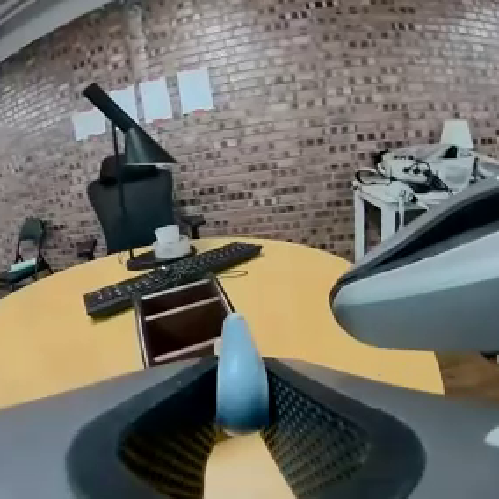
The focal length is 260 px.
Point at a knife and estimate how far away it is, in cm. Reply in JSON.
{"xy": [243, 380], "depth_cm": 9.2}
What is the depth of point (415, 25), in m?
1.328
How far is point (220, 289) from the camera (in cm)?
30.6
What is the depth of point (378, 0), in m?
1.323
